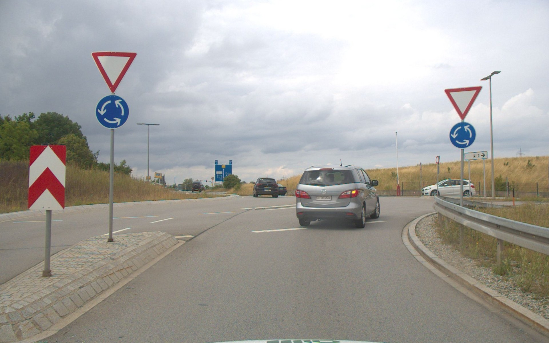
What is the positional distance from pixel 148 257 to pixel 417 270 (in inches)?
171

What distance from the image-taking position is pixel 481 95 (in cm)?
1082

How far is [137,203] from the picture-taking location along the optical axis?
23.1 m

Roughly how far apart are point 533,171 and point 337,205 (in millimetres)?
52787

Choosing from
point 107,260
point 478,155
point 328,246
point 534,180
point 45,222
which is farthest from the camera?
point 534,180

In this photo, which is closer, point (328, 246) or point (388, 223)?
point (328, 246)

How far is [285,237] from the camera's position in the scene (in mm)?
10265

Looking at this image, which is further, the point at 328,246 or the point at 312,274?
the point at 328,246

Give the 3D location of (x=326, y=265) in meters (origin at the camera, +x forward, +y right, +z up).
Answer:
(7.35, 0.76, -1.47)

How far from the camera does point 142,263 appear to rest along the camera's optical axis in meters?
7.27

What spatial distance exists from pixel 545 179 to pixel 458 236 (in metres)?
51.1

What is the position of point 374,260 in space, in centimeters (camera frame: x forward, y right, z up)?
(769, 159, -146)

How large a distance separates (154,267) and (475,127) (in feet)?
25.0

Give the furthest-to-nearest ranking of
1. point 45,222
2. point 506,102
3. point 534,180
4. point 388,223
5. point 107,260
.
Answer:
point 534,180 → point 45,222 → point 388,223 → point 506,102 → point 107,260

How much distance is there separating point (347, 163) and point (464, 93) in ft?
10.7

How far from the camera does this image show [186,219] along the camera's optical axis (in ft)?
47.6

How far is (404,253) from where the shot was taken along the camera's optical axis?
8.35 meters

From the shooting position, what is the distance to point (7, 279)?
628 cm

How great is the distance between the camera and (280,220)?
13797 mm

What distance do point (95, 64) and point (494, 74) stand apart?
8421 mm

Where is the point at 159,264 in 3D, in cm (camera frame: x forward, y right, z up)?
(739, -190, -146)

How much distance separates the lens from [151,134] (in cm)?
844

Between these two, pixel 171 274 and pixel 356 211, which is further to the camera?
pixel 356 211
